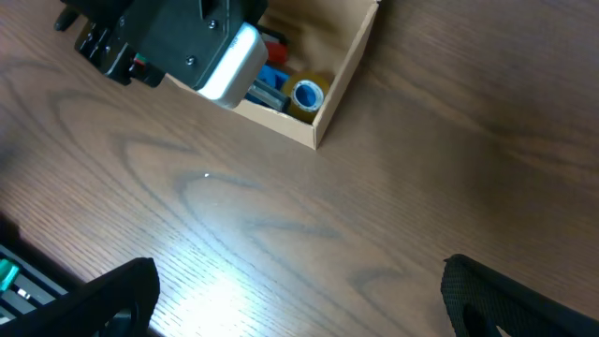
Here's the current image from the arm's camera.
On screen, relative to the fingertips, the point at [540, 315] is lower.
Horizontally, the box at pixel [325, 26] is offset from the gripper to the right.
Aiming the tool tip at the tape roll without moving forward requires 0.7 cm right and 1.1 cm up.
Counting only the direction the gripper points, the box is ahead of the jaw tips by 31.0 cm.
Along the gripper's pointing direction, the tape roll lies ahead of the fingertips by 27.0 cm.
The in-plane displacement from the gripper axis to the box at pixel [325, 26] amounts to 3.0 cm right and 7.4 cm up.
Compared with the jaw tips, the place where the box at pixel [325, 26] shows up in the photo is higher.
